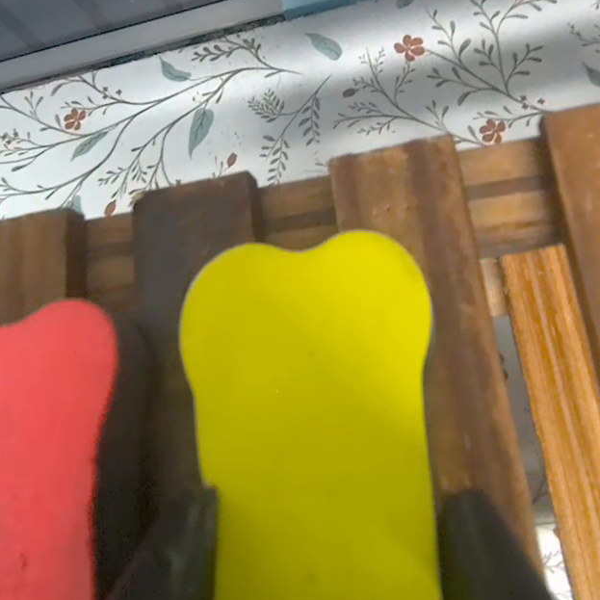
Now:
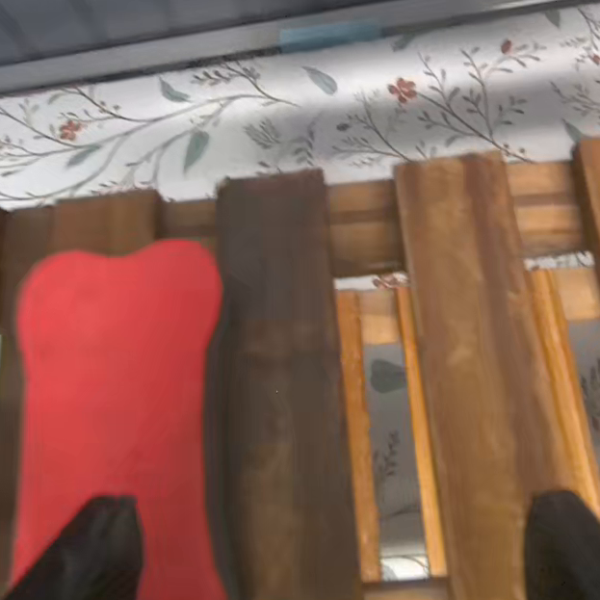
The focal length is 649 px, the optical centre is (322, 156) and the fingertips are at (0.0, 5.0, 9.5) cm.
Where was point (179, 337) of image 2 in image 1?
[69, 413]
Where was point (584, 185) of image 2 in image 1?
[551, 168]
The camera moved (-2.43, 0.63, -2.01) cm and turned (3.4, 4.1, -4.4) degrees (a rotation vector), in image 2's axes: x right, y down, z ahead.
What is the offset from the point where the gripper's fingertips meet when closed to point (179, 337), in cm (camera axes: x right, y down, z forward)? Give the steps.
Same point in image 1: (69, 413)
Lens distortion: small
With the camera's turn undone = (69, 413) rotated by (-3.4, -4.1, 4.4) degrees = (-15, 445)
Disparity in x = -15 - 179 = -194 px
Pixels from centre = -15 - 322 = -337 px
Depth = (focal length * move right - pixels from centre * move ahead) / disparity = (649 * (-2.43) - (-337) * (-2.01)) / (-194) = (-1577.07 - 677.37) / (-194) = -2254.44 / (-194) = 11.6 cm
Right of the camera ~ -2.5 cm
Down from the camera ~ 3.0 cm
Offset = (right, down, depth) - fingertips = (-2.5, 3.0, 11.6) - (0.0, 5.0, 9.5) = (-2.5, -2.0, 2.1) cm
Between the fingers? no
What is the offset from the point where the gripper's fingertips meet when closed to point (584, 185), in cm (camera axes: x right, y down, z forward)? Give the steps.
Same point in image 1: (551, 168)
Lens distortion: small
With the camera's turn undone = (551, 168) rotated by (-3.4, -4.1, 4.4) degrees = (498, 221)
Disparity in x = 498 - 584 = -86 px
Pixels from centre = 498 - 322 = 176 px
Depth = (focal length * move right - pixels from centre * move ahead) / disparity = (649 * (-2.43) - 176 * (-2.01)) / (-86) = (-1577.07 - (-353.76)) / (-86) = -1223.31 / (-86) = 14.2 cm
Right of the camera = (x - centre x) * depth / focal length = (584 - 322) * 14.2 / 649 = 5.7 cm
Down from the camera = (y - centre y) * depth / focal length = (185 - 156) * 14.2 / 649 = 0.6 cm
Offset = (right, down, depth) - fingertips = (5.7, 0.6, 14.2) - (0.0, 5.0, 9.5) = (5.7, -4.4, 4.7) cm
Between the fingers? no
